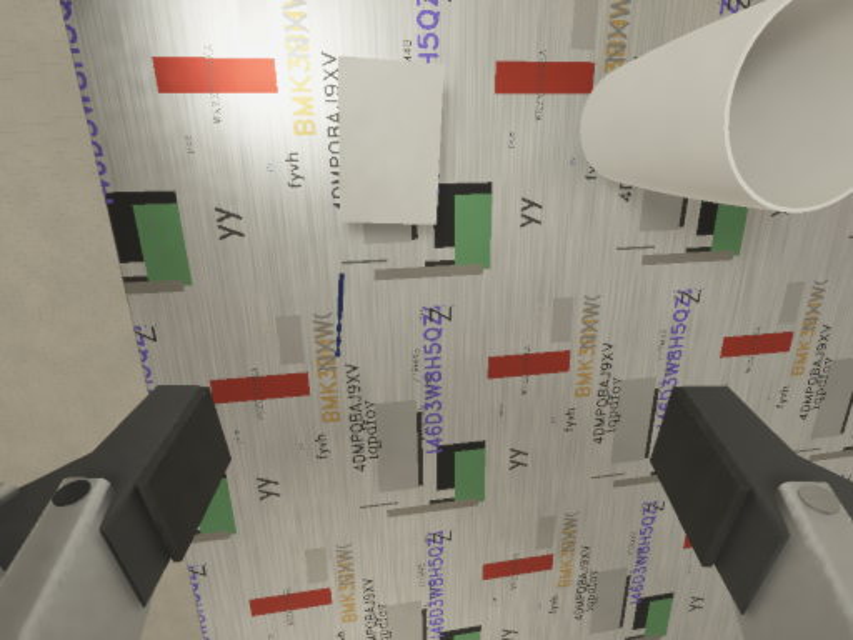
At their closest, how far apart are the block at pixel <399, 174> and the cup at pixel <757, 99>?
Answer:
~10 cm
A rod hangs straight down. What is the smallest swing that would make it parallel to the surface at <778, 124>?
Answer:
~3°
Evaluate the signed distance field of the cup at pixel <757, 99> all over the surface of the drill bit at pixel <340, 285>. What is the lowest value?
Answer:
~18 cm
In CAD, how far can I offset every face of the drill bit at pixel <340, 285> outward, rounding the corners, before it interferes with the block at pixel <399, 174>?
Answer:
~4 cm
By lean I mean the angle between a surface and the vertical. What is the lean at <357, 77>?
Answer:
~90°
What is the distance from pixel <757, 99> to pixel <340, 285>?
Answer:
~27 cm
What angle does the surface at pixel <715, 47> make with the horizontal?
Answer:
~89°
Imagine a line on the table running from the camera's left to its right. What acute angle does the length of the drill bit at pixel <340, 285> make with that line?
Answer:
~84°
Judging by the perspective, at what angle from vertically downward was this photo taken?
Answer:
~21°
